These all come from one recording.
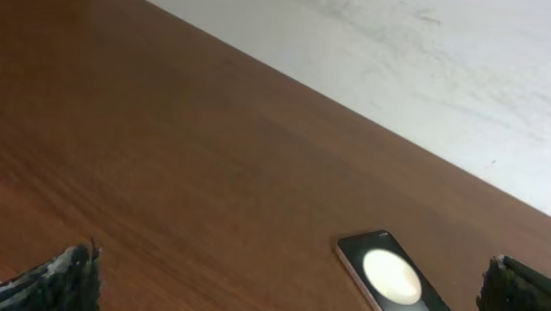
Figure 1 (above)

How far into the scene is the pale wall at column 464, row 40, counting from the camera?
52.9 centimeters.
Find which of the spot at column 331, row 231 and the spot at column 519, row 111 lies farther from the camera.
The spot at column 519, row 111.
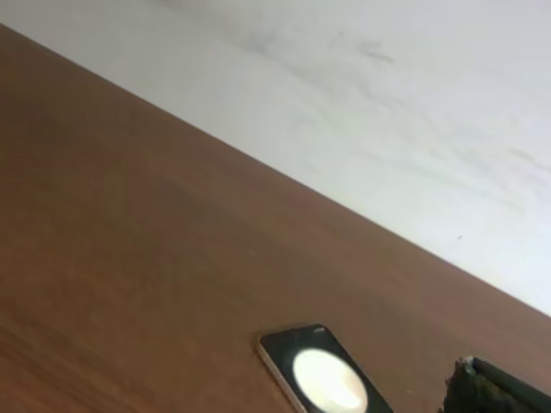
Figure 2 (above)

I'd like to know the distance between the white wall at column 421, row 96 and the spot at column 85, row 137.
35.2 centimeters.
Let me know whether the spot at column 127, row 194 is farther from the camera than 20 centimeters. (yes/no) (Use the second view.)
Yes.
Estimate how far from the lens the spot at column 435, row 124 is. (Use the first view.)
58.9 centimeters.
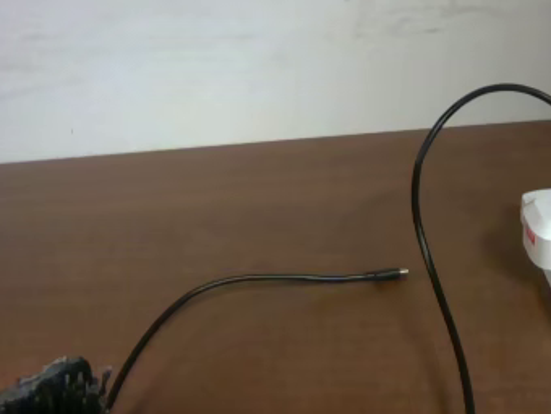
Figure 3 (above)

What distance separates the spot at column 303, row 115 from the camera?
61.2 centimeters.
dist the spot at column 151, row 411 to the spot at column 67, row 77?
44.2 centimeters.
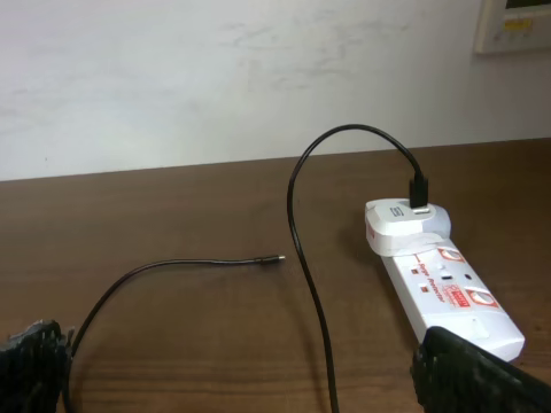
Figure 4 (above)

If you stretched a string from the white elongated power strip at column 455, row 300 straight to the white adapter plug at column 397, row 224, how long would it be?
7.6 centimeters.
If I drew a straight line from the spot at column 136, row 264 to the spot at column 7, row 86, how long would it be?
38.4 centimeters.
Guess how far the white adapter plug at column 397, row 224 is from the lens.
33.6 centimeters.
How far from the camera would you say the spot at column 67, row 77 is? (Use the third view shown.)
63.2 centimeters.
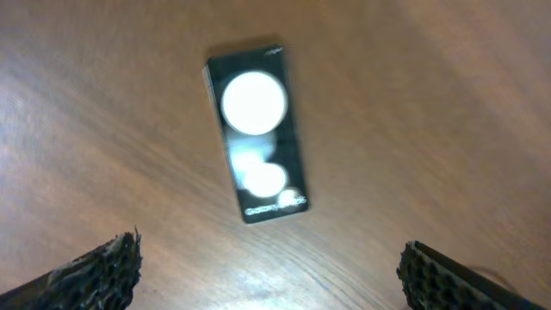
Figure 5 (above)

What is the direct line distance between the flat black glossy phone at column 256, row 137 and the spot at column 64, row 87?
17.3 centimeters.
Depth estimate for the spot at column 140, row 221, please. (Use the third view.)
51.5 centimeters.
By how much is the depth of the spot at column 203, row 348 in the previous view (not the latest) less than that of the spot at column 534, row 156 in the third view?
20.3 centimeters.
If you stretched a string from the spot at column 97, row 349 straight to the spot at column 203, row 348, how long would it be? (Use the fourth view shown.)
9.1 centimeters.
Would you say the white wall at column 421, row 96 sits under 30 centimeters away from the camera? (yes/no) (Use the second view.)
No.
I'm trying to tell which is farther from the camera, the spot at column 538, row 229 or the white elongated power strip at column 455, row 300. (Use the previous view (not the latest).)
The spot at column 538, row 229.
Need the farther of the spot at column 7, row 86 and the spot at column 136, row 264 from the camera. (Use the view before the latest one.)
The spot at column 7, row 86.
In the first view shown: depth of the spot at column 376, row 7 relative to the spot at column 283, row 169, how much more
10.8 centimeters.
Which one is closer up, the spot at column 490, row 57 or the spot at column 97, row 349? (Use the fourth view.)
The spot at column 97, row 349.
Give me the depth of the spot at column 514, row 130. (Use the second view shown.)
57.1 centimeters.
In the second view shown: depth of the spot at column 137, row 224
42.8 centimeters.
